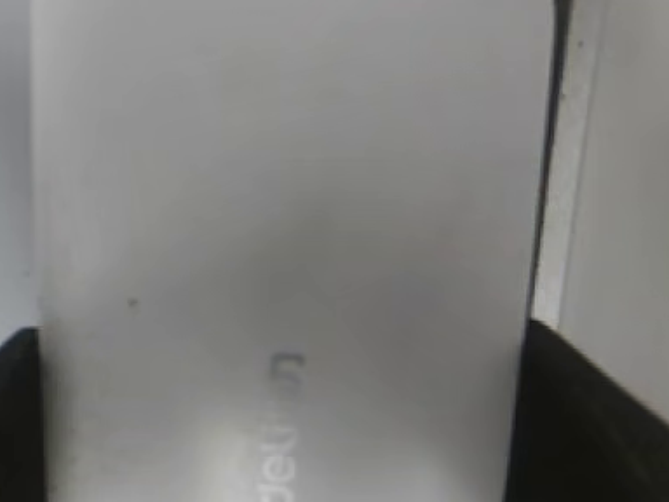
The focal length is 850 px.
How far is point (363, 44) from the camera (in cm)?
9.7
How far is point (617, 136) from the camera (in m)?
0.14
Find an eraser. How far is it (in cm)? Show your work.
Pixel: (290, 236)
Edges: (39, 265), (530, 265)
Size in the image = 530 - 39 = 491 px
Actual size ≈ 5.9 cm
Depth = focal length × actual size / size in the image = 850 × 5.9 / 491 = 10.2 cm
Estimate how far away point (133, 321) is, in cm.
10.3
